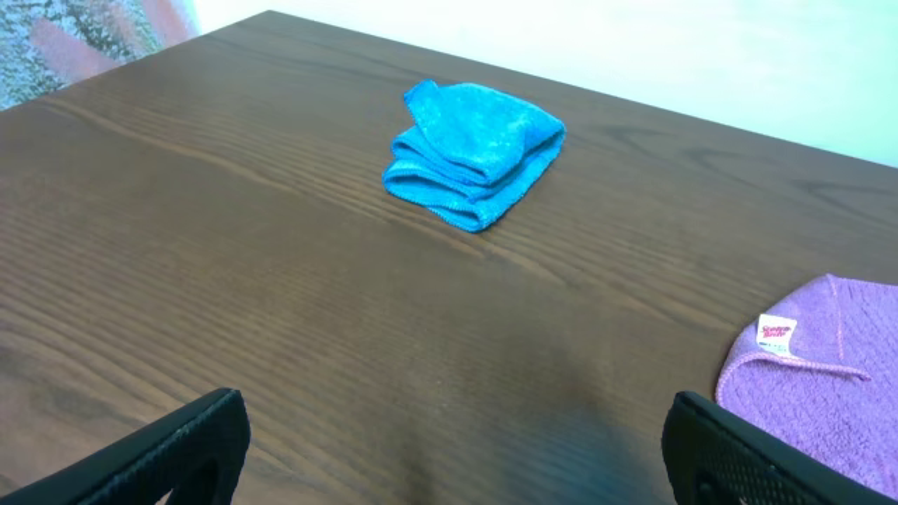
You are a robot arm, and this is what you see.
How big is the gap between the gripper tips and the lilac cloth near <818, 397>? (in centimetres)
29.1cm
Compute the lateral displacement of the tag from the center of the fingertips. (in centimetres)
right by 21.5cm
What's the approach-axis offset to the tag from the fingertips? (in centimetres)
17.8cm
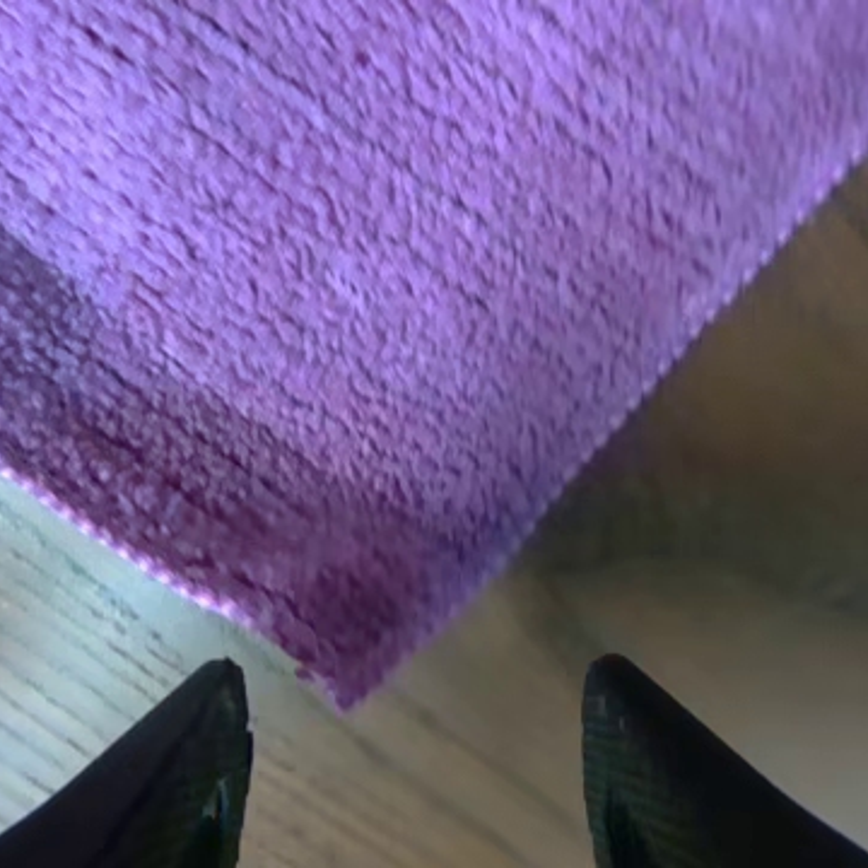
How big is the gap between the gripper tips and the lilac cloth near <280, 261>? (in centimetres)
5.8cm
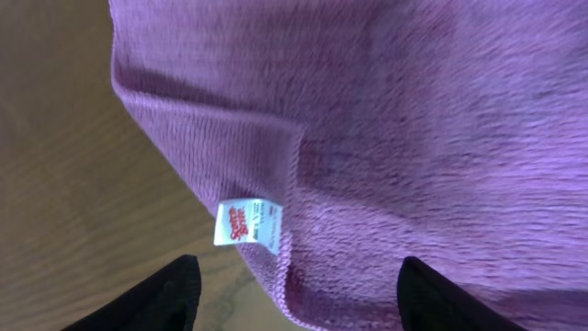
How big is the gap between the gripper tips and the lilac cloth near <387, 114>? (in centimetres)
7.5cm
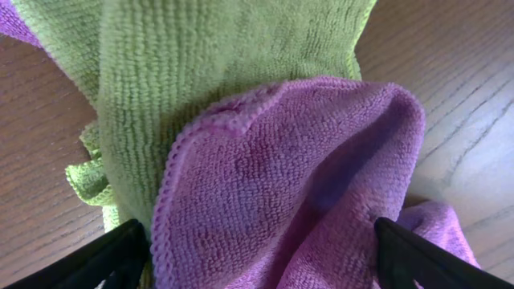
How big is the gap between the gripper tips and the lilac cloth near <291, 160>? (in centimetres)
3.2cm
